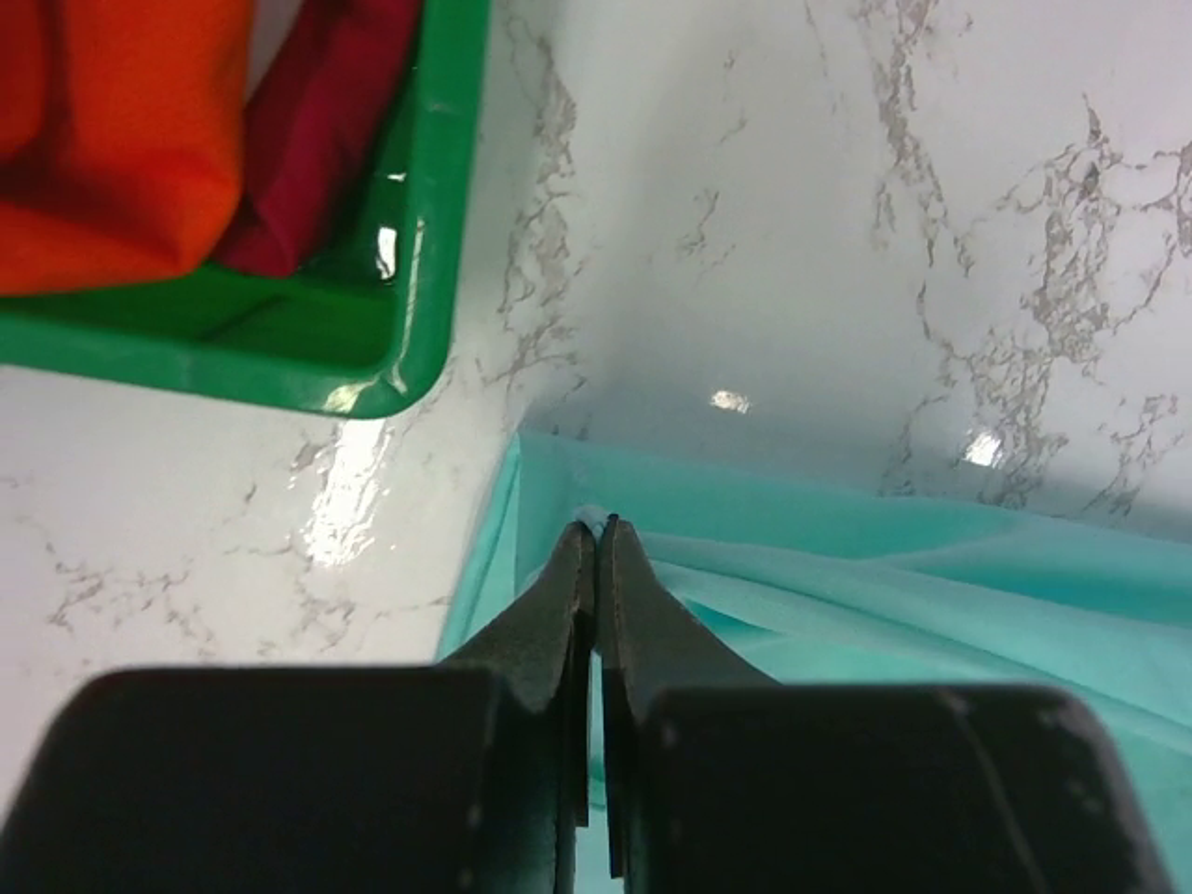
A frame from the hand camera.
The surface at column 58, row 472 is 0 mm above the table.
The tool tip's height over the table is 77 mm.
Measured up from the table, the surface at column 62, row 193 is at 48 mm.
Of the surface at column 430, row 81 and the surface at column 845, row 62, the surface at column 845, row 62 is lower.
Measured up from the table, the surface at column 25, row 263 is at 59 mm.
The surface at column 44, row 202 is 50 mm above the table.
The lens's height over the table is 212 mm.
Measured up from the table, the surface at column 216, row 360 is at 63 mm.
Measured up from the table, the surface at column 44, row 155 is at 47 mm.
